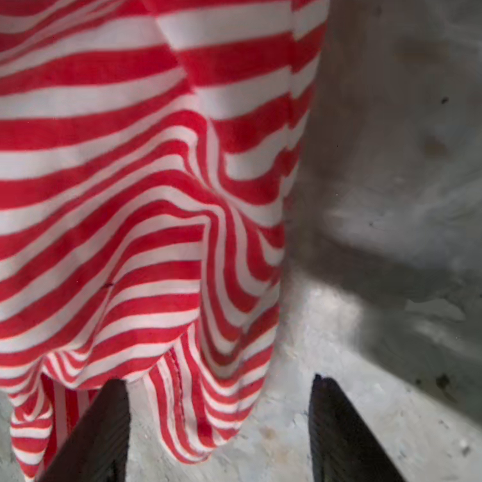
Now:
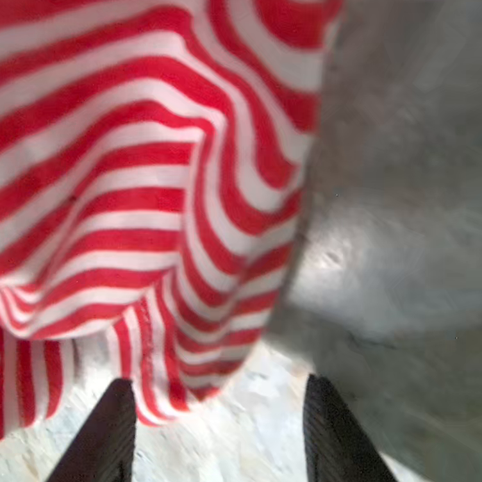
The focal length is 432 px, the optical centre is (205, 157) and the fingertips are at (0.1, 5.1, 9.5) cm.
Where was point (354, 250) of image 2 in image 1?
[302, 349]
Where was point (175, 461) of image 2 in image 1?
out of view
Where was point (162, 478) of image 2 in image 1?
out of view
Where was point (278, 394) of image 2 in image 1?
[255, 451]
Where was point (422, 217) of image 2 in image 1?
[345, 331]
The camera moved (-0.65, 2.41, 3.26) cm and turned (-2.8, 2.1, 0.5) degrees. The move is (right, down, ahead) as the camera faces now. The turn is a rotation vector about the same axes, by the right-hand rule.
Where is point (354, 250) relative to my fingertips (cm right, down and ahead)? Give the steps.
In image 1: (302, 349)
Lens distortion: small, but non-square pixels can throw off triangulation
Depth ≈ 8.4 cm
Right of the camera = (x - centre x) · depth / focal length = (354 - 205) · 8.4 / 432 = 2.9 cm
Down from the camera = (y - centre y) · depth / focal length = (250 - 157) · 8.4 / 432 = 1.8 cm
From the fingertips = (right, down, depth) - fingertips = (2.9, 1.8, 8.4) - (0.1, 5.1, 9.5) = (2.8, -3.3, -1.1) cm
Between the fingers? no
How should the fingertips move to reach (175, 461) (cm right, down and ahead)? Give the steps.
In image 1: out of view, so can't triangulate
Depth ≈ 13.2 cm
Right of the camera ≈ -0.9 cm
Down from the camera ≈ 8.7 cm
From the fingertips = (right, down, depth) - fingertips = (-0.9, 8.7, 13.2) - (0.1, 5.1, 9.5) = (-1.0, 3.6, 3.7) cm
Between the fingers? no
